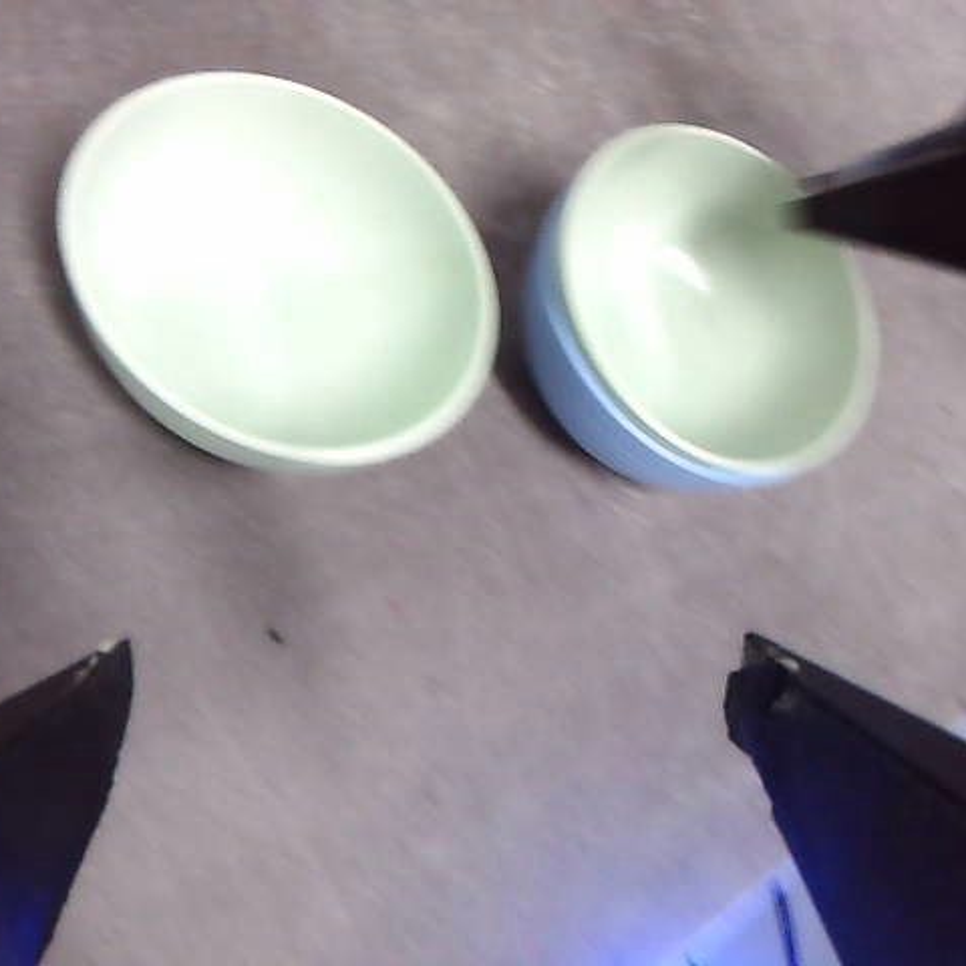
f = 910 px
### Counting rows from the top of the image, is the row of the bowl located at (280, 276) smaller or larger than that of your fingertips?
smaller

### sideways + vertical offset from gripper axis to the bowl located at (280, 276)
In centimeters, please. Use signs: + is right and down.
[-5.9, -2.4]

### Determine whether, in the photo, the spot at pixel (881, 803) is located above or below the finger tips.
below

